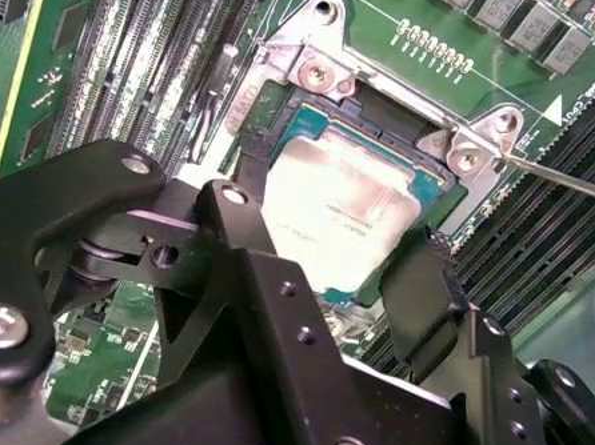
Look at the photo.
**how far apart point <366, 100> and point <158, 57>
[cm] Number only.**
5.3

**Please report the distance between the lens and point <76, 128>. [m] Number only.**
0.141

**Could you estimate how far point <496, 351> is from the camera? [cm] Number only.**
10.6

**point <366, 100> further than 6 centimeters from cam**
yes

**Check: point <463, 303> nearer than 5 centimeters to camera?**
no

